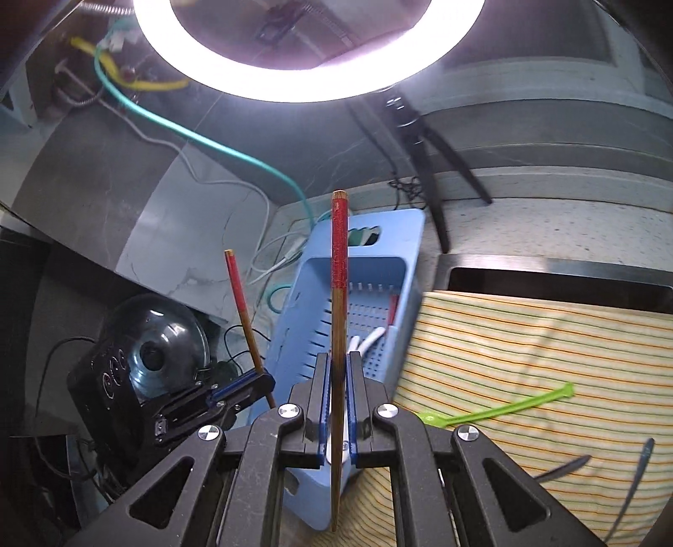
Q: Is it the case that the spot at pixel (160, 424) lies farther from the camera than the spot at pixel (195, 392)?
A: no
Q: Is it the case that the spot at pixel (467, 139) lies farther from the camera than the spot at pixel (341, 134)?
A: no
Q: Is it the case that the spot at pixel (287, 135) lies farther from the camera than the spot at pixel (202, 314)?
A: no
